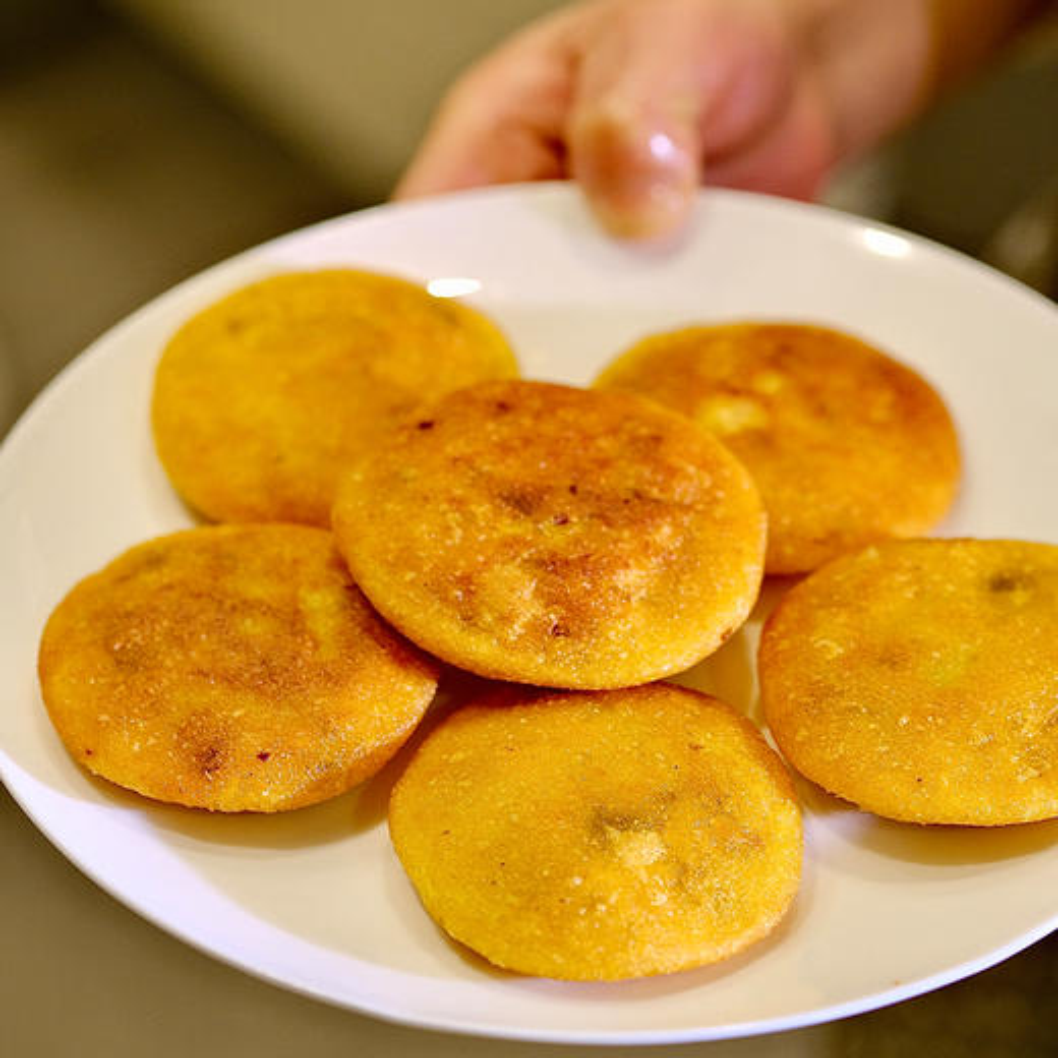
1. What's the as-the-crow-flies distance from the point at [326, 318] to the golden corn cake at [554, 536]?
roughly 89 mm
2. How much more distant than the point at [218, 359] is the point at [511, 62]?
roughly 98 mm
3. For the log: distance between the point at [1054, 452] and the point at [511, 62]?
roughly 189 mm
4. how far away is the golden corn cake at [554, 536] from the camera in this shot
roughly 352 mm
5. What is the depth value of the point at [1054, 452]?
roughly 393 mm
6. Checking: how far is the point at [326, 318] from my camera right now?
roughly 410 mm
